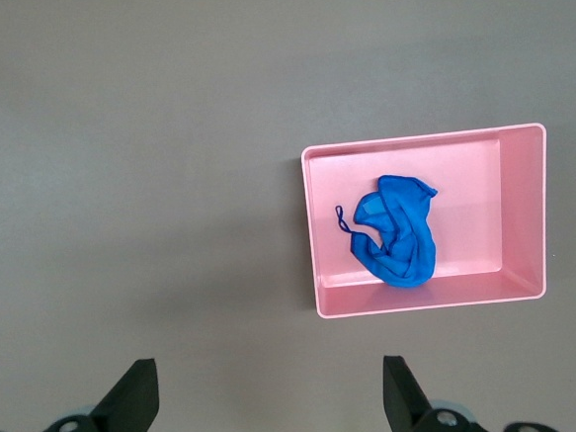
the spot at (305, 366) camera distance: 26.1in
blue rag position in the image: (403, 239)
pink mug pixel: not found
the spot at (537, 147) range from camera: 19.9in
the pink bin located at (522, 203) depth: 21.7in
